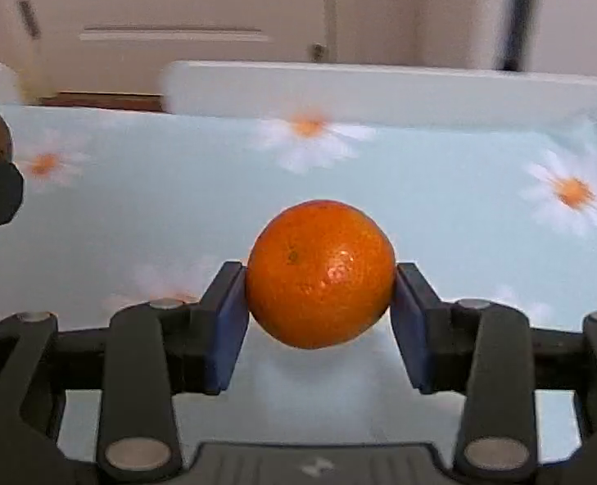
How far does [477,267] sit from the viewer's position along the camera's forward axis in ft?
0.892

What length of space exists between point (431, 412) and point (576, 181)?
0.475 feet

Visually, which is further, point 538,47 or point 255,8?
point 255,8

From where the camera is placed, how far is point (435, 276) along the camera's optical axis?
0.890 ft

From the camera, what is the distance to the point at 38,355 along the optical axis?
0.268 feet

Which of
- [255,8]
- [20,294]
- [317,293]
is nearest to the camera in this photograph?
[317,293]

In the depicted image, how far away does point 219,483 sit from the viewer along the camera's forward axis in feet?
0.191

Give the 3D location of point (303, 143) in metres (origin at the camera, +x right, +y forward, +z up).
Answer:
(0.003, 0.324, 0.053)

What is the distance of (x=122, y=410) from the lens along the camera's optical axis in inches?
2.77

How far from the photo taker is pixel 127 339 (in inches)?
3.46

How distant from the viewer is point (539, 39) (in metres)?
0.349

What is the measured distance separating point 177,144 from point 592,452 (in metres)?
0.299

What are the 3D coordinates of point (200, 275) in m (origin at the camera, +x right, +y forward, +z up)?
(-0.045, 0.281, -0.016)

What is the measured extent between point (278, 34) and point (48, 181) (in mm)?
1072

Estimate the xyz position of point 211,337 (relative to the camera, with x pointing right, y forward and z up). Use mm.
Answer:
(-14, 101, -16)

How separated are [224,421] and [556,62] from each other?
298mm

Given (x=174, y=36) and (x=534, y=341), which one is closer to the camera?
(x=534, y=341)

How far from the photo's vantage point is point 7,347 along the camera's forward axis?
3.41 inches

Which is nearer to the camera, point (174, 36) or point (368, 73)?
point (368, 73)

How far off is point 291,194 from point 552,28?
19.7 cm

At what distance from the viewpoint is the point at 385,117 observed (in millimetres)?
322

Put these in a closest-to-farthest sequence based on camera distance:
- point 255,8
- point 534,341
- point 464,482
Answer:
point 464,482, point 534,341, point 255,8

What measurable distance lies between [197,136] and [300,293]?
0.723 feet
